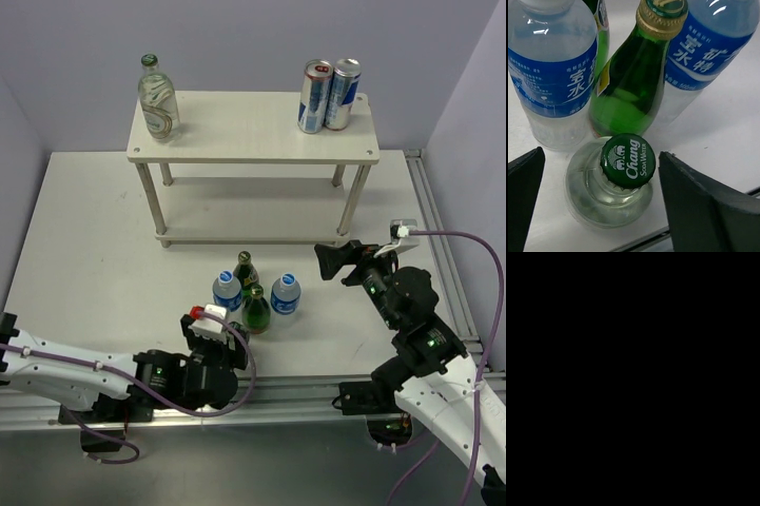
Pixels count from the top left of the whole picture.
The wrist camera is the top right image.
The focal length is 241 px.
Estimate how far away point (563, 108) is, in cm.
18.0
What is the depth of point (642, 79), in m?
0.174
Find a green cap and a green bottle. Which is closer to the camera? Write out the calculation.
Green cap: pixel (627, 157), depth ≈ 11.3 cm
Green bottle: pixel (632, 83), depth ≈ 17.9 cm
Depths: 11.3 < 17.9
Answer: green cap
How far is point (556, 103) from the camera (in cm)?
17.0
